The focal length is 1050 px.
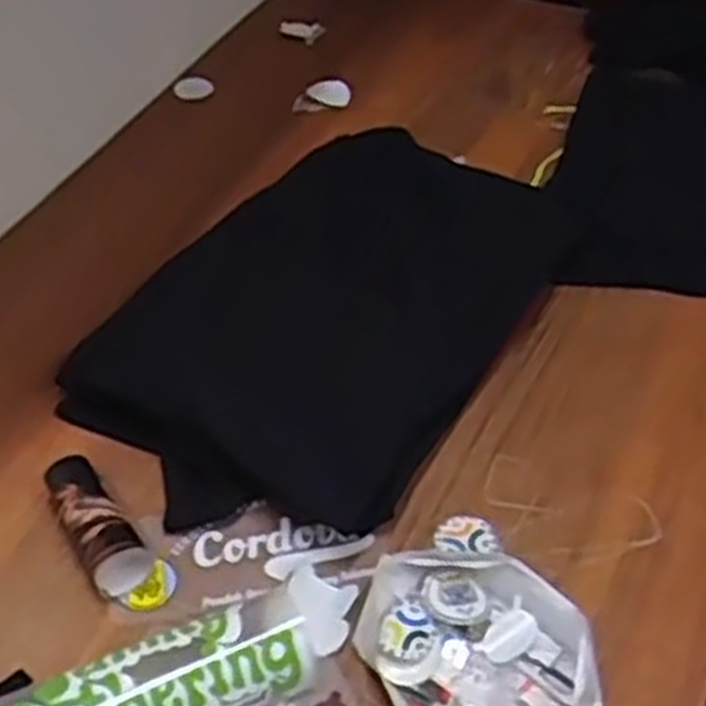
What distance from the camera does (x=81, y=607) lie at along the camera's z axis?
0.915 m

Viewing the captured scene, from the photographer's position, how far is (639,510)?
100.4cm

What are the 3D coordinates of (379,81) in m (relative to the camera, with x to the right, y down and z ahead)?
(0.039, -0.404, 1.564)

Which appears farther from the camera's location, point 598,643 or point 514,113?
point 514,113

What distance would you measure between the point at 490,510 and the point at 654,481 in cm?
17.4

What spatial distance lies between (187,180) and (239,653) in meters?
0.786

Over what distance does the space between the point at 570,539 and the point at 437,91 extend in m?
0.831

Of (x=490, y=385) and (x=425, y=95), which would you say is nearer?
(x=490, y=385)

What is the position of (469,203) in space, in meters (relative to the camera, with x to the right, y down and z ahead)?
(0.163, -0.208, 1.462)

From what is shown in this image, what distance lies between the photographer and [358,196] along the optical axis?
4.766 ft

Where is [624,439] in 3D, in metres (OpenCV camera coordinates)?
(0.276, 0.088, 1.061)

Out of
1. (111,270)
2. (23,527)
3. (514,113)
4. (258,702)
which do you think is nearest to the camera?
(258,702)

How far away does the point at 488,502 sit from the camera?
0.998 m

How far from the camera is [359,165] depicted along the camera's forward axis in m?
1.406

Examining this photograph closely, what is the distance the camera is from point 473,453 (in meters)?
1.028

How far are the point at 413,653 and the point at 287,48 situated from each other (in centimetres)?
104.3

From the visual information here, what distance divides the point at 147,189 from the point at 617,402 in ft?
2.277

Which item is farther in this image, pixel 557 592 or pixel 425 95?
pixel 425 95

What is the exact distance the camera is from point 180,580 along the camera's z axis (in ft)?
3.100

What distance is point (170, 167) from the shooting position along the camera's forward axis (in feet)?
4.785

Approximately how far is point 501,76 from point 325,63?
0.875ft

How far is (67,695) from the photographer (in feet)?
2.642

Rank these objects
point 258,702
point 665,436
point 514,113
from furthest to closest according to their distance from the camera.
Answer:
point 514,113 → point 665,436 → point 258,702
